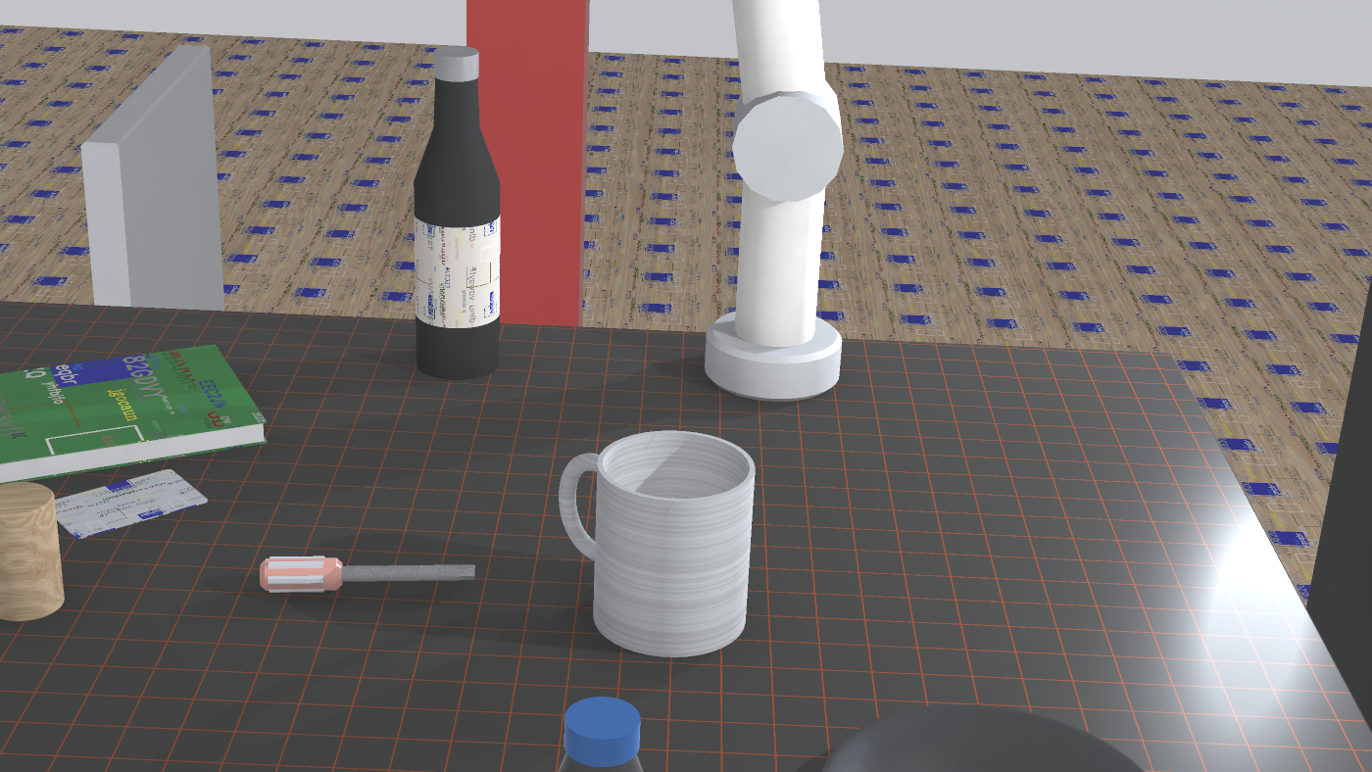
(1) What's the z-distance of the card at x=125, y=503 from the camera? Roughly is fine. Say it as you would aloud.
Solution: one hundred twenty-two centimetres
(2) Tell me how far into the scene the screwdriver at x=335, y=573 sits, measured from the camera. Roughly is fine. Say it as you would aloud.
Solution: one hundred thirteen centimetres
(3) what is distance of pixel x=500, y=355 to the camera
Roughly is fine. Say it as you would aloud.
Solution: one hundred forty-six centimetres
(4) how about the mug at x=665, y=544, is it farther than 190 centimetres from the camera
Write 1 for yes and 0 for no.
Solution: 0
